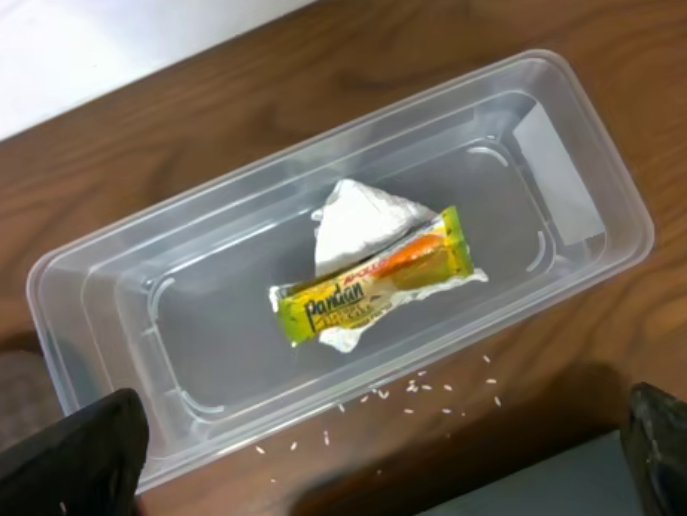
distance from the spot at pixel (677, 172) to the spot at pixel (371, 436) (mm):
305
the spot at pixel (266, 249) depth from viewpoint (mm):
359
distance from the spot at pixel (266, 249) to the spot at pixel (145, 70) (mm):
169
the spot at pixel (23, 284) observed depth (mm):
372
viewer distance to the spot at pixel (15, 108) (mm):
358
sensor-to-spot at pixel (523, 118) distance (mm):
336
